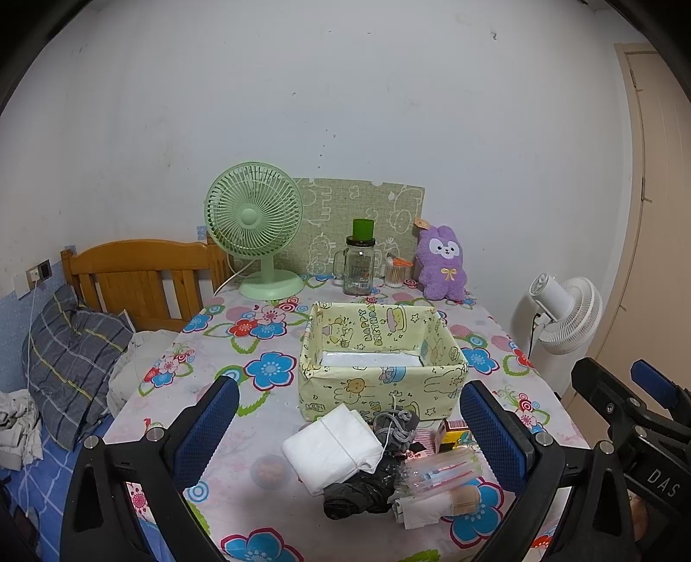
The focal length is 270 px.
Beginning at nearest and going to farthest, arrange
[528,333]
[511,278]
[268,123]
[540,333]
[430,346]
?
[430,346]
[268,123]
[540,333]
[511,278]
[528,333]

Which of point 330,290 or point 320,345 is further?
point 330,290

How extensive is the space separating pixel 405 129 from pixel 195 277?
2.572 ft

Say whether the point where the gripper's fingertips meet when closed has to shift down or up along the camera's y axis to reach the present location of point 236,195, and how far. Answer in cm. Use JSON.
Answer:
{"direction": "up", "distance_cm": 25.2}

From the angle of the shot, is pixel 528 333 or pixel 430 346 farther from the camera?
pixel 528 333

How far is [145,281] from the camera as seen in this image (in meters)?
0.746

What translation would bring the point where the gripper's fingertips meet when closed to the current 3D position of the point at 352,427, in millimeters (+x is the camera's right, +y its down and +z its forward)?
(5, 92, 119)

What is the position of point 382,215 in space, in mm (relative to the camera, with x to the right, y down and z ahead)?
(98, -249, 727)

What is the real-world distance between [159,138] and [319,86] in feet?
1.734

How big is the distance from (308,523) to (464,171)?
85.9 cm

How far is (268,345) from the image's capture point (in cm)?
46.3

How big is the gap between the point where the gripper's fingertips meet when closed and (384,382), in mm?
163

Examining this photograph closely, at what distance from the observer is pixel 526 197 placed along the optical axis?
0.691 m

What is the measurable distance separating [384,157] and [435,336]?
52.8cm

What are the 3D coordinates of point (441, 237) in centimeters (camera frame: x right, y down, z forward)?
(26.0, -18.1, 69.8)

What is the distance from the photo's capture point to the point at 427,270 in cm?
67.9

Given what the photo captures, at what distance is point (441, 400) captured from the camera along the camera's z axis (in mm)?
303

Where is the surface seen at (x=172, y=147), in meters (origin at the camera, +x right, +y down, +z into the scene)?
(-0.547, -0.480, 0.587)

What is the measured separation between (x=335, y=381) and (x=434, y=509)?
0.174m

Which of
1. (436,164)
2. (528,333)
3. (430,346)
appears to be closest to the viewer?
(430,346)

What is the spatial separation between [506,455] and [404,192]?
0.738m

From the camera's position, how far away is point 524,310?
2.870ft

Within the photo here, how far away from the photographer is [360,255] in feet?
2.085

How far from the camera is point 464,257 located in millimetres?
782

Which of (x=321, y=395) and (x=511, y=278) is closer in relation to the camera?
(x=321, y=395)

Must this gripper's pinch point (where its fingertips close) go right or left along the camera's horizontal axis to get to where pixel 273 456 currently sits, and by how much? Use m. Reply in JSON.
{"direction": "left", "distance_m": 0.087}

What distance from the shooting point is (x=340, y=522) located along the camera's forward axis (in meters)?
0.195
